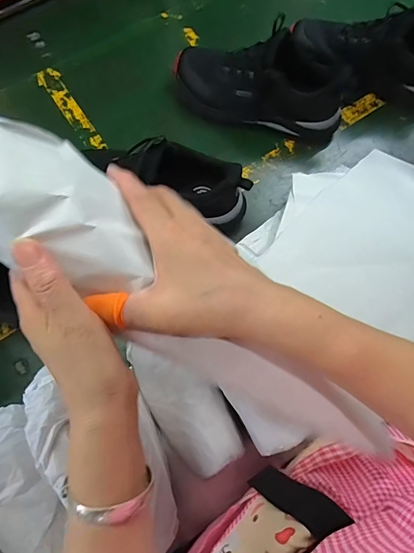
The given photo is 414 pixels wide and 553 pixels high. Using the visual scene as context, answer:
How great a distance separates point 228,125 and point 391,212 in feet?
1.12

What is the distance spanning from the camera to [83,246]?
0.24 metres

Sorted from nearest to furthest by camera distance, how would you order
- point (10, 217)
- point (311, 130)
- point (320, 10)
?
point (10, 217), point (311, 130), point (320, 10)

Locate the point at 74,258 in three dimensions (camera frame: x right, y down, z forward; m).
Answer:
(-0.085, -0.012, 0.246)

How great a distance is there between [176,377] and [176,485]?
0.684 ft

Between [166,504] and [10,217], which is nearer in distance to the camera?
[10,217]

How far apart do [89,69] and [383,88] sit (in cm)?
59.1

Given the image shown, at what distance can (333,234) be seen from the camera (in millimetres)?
610

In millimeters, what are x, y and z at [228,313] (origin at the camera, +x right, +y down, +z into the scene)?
(13, 23, 238)

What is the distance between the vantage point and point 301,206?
0.61 m

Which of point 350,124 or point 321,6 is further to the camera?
point 321,6

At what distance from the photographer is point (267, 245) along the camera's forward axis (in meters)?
0.60

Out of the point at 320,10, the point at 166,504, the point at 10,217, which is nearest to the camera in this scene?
the point at 10,217

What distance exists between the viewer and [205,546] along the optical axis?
39.7 centimetres

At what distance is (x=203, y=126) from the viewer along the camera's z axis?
77.0 centimetres

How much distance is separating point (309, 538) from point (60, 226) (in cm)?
31.4

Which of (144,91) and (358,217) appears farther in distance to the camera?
(144,91)

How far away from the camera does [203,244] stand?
0.25 meters

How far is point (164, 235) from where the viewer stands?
0.819 ft

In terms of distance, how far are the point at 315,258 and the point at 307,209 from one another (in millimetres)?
79

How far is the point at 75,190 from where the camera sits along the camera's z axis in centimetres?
23.9

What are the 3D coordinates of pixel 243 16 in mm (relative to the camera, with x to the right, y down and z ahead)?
(81, -587, 870)

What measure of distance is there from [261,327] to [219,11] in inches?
35.14
